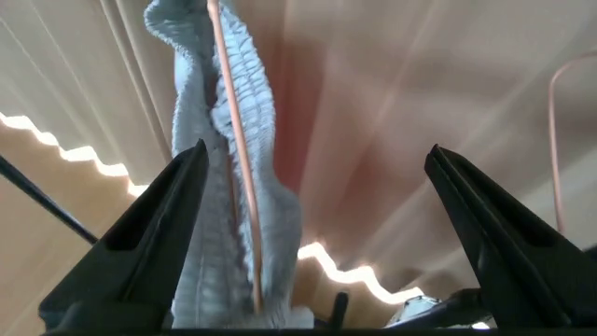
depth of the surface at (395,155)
About 570 mm
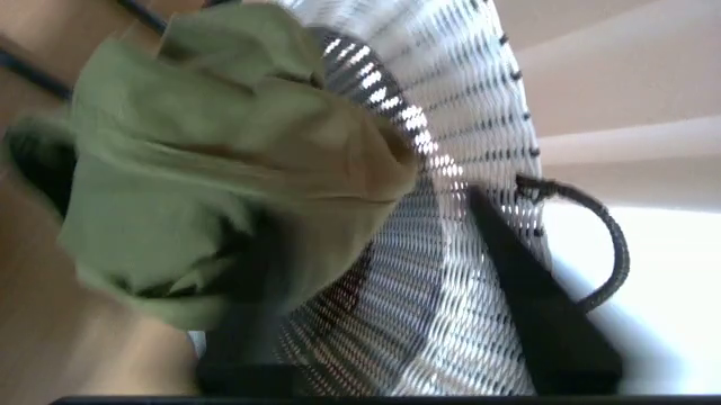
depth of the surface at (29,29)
About 447 mm
